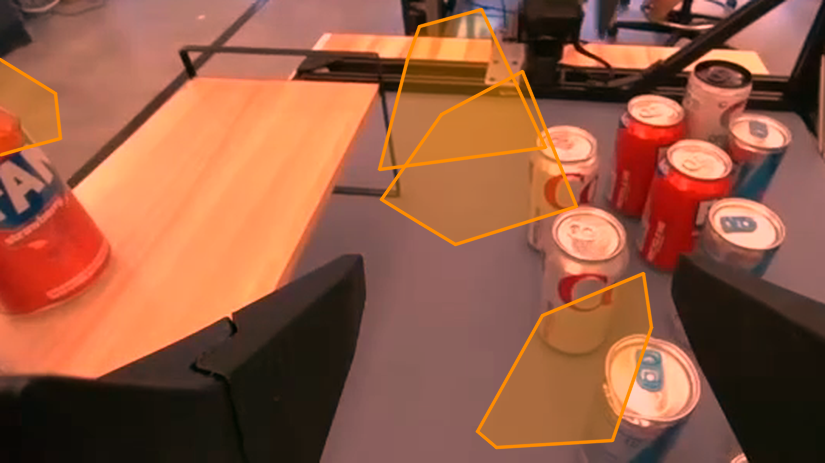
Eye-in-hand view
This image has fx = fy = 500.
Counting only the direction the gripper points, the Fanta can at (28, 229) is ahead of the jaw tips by 140 mm.
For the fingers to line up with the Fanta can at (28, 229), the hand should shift 245 mm to the left.
